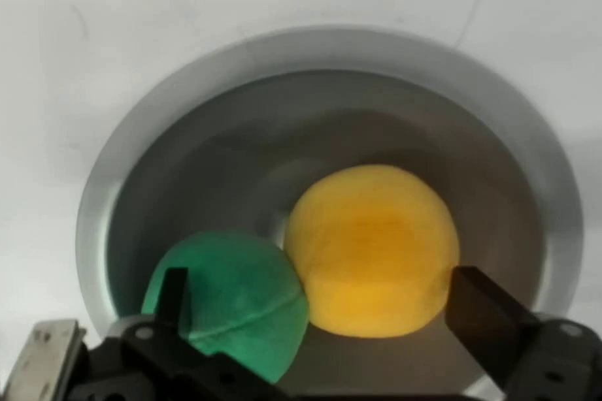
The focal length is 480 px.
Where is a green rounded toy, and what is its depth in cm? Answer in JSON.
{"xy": [242, 306], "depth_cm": 14.5}
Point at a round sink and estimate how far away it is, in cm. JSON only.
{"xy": [335, 49], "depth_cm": 13.0}
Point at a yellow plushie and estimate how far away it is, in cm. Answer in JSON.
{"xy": [372, 252], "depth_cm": 14.5}
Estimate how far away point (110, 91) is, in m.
0.146
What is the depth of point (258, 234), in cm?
16.9
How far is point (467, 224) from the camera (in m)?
0.156
